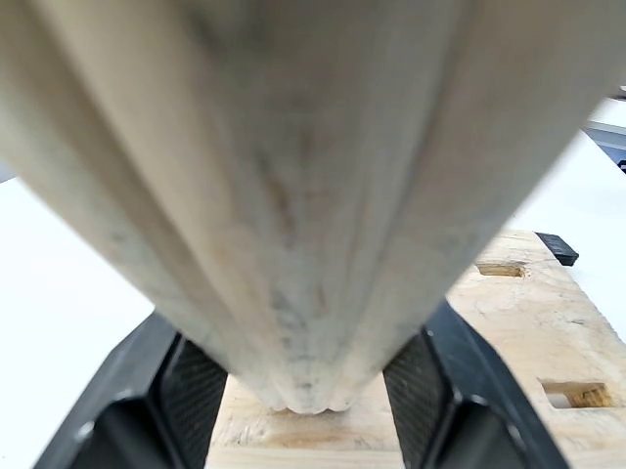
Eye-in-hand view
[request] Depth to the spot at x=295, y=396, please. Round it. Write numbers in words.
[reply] three inches
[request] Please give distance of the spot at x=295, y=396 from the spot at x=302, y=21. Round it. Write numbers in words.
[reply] three inches
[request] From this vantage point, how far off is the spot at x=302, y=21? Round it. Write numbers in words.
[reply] one inch
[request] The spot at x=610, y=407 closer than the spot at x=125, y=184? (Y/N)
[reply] N
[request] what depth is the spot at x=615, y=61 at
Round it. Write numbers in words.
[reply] one inch
